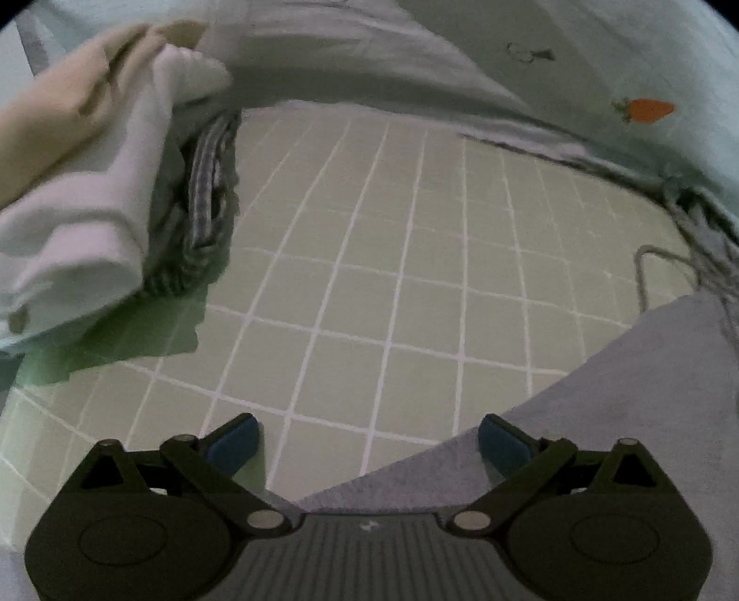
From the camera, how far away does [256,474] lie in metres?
0.13

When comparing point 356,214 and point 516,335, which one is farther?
point 356,214

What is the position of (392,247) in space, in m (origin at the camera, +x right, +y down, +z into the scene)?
(0.014, -0.033, 0.214)

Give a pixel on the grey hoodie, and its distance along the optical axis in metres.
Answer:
(627, 416), 0.149 metres

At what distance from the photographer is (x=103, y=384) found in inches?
5.75

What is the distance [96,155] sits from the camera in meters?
0.11

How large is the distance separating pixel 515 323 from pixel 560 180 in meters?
0.20

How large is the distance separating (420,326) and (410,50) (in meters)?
0.28

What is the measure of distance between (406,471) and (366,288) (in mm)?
99

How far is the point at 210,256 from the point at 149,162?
0.216 ft

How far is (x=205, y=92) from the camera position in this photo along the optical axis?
25.3 centimetres

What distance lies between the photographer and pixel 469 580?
0.04 meters

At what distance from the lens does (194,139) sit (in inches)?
8.80

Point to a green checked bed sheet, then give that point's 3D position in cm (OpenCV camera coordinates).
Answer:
[369,257], at (0.0, -2.6, 20.8)

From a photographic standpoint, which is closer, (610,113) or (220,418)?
(220,418)

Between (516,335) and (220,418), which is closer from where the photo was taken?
(220,418)

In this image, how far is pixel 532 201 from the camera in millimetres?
262

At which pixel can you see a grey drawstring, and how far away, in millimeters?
[640, 278], 219 millimeters

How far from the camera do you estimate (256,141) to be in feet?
0.98

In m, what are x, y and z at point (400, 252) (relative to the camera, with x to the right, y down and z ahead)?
(0.019, -0.029, 0.212)
